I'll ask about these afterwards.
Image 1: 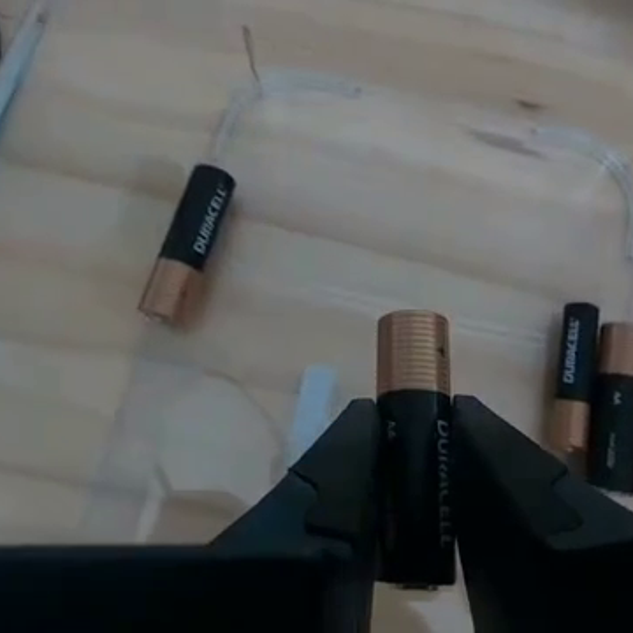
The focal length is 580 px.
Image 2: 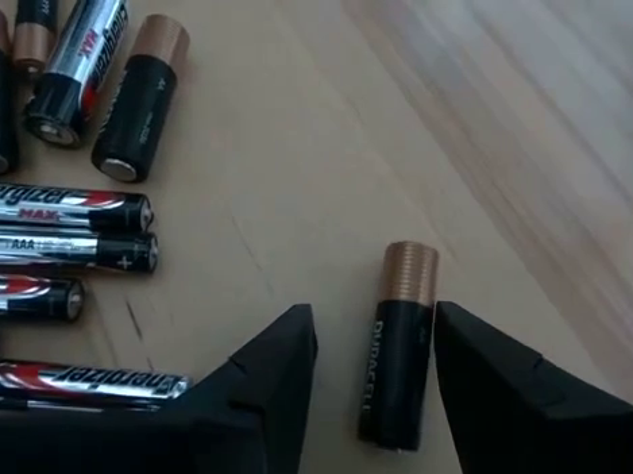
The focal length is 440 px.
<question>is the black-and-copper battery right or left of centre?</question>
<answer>left</answer>
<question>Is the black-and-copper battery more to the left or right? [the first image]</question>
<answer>right</answer>
